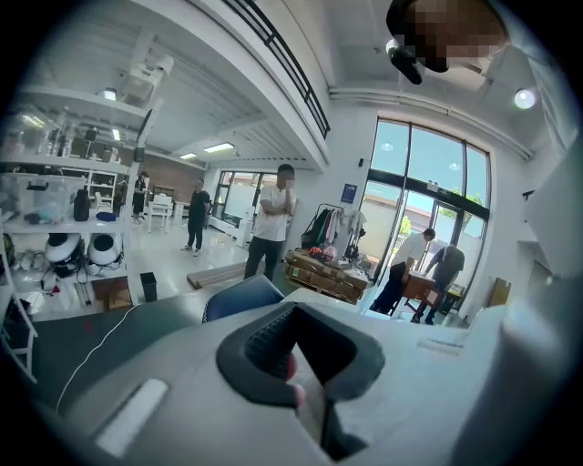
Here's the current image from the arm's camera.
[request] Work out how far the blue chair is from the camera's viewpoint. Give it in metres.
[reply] 0.41
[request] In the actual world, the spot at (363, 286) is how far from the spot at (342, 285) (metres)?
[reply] 0.28
